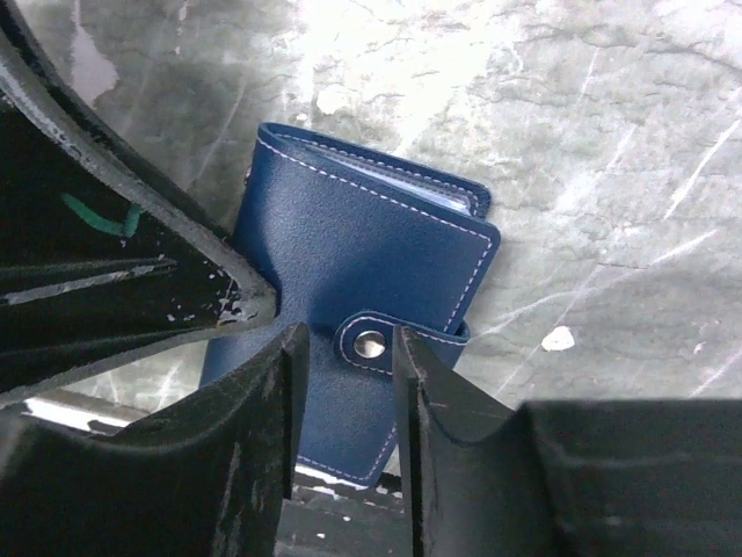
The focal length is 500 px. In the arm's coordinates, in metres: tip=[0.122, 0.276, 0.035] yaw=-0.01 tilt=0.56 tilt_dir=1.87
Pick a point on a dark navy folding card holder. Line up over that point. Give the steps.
Dark navy folding card holder: at (365, 234)
Where the gripper would land: (354, 331)
Offset right in the picture ≈ 0.003 m
Offset up in the picture ≈ 0.029 m
Picture right, in the arm's axes = (cos(yaw), sin(yaw)) = (cos(-0.01), sin(-0.01)) = (1.000, -0.010)
Picture up, in the arm's axes = (-sin(yaw), cos(yaw)) = (0.010, 1.000)
Move = offset right × picture right + offset up × picture up = 0.003 × (1.000, -0.010) + 0.029 × (0.010, 1.000) = (0.003, 0.029) m
New position = tip + move = (0.122, 0.276) + (0.003, 0.029) = (0.125, 0.305) m
Distance to move = √(0.003² + 0.029²) = 0.029 m
Lined up before the move (within 0.02 m)? 0.029 ≥ 0.02, so no
